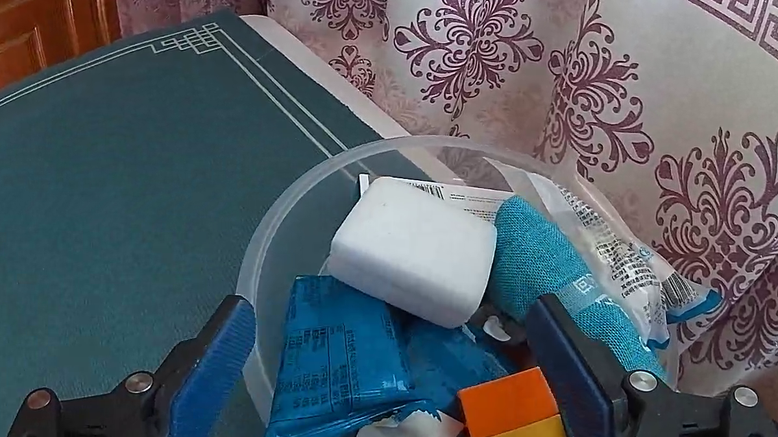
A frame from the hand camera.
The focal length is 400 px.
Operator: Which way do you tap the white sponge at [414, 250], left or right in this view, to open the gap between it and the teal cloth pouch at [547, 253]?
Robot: left
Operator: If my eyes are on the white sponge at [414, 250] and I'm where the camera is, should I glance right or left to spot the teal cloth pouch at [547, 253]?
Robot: right
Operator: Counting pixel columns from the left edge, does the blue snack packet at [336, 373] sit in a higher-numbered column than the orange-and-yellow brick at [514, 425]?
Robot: no
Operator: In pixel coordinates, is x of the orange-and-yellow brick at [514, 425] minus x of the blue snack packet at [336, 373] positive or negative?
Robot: positive
